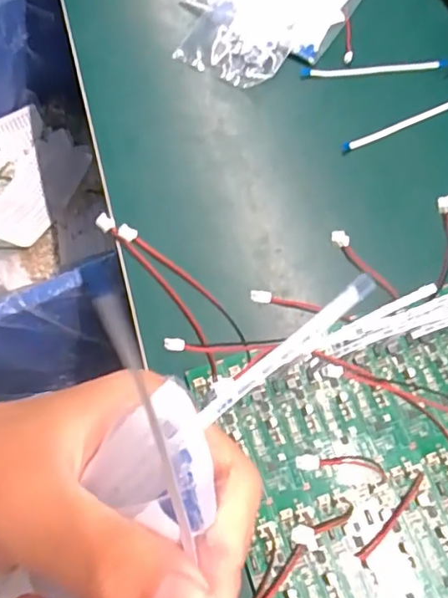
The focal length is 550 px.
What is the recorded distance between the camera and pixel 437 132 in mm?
402

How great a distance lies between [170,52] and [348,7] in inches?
5.94

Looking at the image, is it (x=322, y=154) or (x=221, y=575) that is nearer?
(x=221, y=575)

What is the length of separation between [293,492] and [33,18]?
63.7 cm

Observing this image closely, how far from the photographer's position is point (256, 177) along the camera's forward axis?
0.388 m

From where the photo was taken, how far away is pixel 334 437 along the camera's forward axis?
1.039 ft

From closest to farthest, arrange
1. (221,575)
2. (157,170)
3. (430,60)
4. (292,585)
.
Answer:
(221,575) → (292,585) → (157,170) → (430,60)

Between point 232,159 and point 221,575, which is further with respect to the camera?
point 232,159

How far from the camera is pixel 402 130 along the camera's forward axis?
15.87 inches

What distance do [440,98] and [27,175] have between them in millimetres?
546

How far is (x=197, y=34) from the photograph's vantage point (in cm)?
43.0

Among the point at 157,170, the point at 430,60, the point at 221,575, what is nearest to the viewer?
the point at 221,575

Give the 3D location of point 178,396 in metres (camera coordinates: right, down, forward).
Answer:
(-0.012, 0.026, 0.146)

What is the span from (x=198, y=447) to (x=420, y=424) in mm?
217

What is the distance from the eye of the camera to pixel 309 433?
0.317 m

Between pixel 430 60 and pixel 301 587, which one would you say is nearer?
pixel 301 587

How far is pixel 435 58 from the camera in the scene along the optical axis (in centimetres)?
42.7

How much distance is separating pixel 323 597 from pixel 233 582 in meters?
0.194

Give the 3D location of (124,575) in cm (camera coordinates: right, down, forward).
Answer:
(-2.1, 5.8, 11.8)

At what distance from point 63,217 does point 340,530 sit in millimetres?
559

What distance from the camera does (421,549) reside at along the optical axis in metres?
0.294

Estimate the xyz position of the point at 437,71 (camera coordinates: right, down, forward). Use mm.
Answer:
(168, -179, 423)

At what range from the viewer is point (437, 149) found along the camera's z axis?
1.295ft
